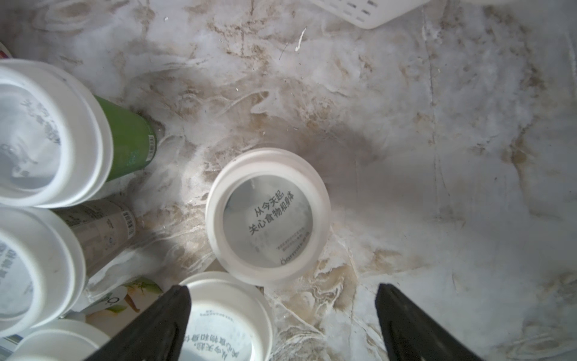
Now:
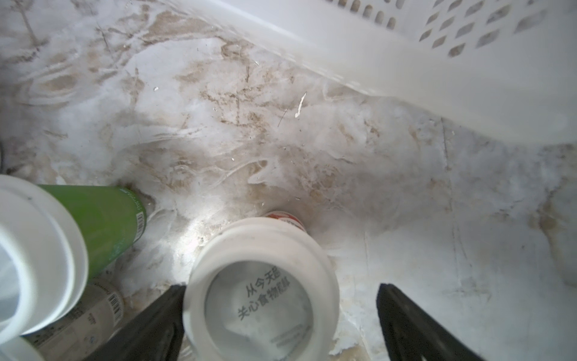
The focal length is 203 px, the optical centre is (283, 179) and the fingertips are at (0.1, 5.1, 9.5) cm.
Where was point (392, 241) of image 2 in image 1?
[380, 170]
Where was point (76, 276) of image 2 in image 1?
[105, 157]
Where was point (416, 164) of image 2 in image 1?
[404, 99]
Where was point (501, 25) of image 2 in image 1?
out of view
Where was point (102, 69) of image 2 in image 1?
out of view
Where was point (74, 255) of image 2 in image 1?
[104, 137]
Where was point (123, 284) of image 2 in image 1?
[135, 205]
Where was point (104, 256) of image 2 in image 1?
[123, 158]
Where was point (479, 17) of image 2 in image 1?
out of view
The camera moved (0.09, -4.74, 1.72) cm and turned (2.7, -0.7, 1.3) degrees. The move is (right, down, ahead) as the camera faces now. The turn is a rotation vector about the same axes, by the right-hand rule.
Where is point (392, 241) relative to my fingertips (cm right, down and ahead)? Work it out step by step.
Same point in image 1: (380, 170)
Lens distortion: small, but non-square pixels can throw off triangulation
Estimated depth ≈ 16.3 cm
Right of the camera ≈ 8.8 cm
Down from the camera ≈ 4.6 cm
From the fingertips = (right, down, depth) − fingertips = (8.8, 4.6, 16.3) − (0.1, 5.1, 9.5) = (8.7, -0.5, 6.8) cm
Would the fingertips close on that exact spot? no
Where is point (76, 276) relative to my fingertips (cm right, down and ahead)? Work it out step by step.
Same point in image 1: (105, 157)
Lens distortion: small
With the camera's turn undone = (105, 157) rotated by (-2.7, 0.7, -1.3) degrees = (110, 171)
Disparity in y = 171 − 276 = -105 px
Pixels from centre = 171 − 179 = -8 px
Depth = (focal length × move down − pixels from centre × move ahead) / disparity = (203 × (-4.74) − (-8) × 1.72) / (-105) = (-962.22 − (-13.76)) / (-105) = -948.46 / (-105) = 9.0 cm
Right of the camera ≈ -9.3 cm
Down from the camera ≈ 4.0 cm
From the fingertips = (right, down, depth) − fingertips = (-9.3, 4.0, 9.0) − (0.1, 5.1, 9.5) = (-9.4, -1.1, -0.5) cm
Would the fingertips close on that exact spot? no
